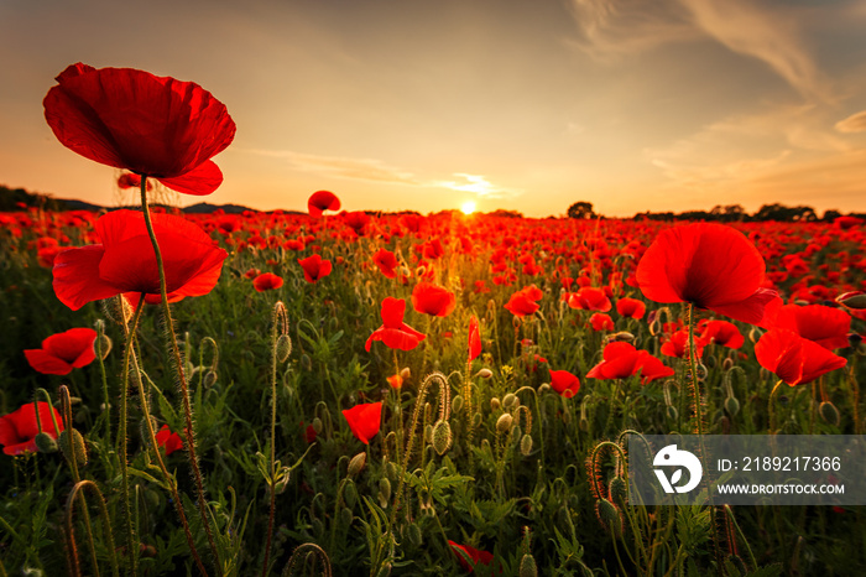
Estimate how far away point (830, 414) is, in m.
0.49
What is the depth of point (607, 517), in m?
0.31
